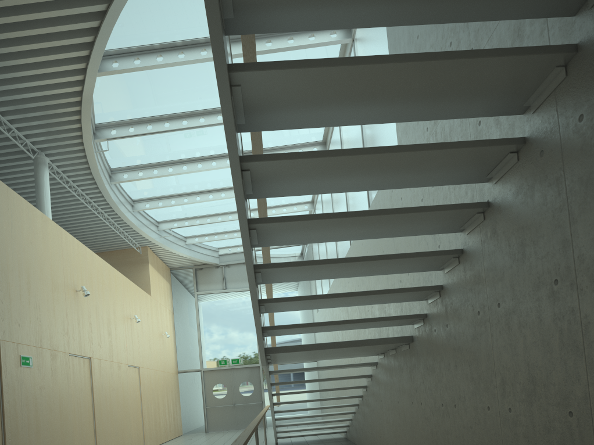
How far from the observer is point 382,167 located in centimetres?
295

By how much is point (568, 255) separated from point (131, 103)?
7.67 meters

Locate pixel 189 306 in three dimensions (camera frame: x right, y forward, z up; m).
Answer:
(-3.64, 16.70, -2.77)

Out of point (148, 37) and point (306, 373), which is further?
point (306, 373)

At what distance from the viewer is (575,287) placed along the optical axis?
231 cm

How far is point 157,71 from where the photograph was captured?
8.10 meters

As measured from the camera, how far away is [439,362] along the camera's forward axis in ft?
13.5

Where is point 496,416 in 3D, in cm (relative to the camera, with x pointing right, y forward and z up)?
(131, 302, -123)

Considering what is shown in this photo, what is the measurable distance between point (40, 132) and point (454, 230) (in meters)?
6.75

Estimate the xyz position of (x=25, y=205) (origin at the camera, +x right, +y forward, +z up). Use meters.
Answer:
(-3.78, 7.25, 0.21)

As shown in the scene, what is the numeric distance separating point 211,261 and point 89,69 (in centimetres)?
1038

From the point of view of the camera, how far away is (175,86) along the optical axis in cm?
851

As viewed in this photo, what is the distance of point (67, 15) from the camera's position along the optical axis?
20.5 feet

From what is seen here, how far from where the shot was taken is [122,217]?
38.4 feet

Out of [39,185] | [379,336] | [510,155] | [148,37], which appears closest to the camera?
[510,155]

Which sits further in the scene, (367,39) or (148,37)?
(148,37)

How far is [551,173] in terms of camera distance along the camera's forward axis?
2584 mm

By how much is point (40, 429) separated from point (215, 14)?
6283 mm

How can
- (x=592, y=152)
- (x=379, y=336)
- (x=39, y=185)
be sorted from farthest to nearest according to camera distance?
(x=39, y=185)
(x=379, y=336)
(x=592, y=152)

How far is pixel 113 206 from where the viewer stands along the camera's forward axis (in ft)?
36.1

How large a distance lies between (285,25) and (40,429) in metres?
6.28

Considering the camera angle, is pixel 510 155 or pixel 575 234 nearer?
pixel 575 234

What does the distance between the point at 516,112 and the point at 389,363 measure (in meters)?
3.81
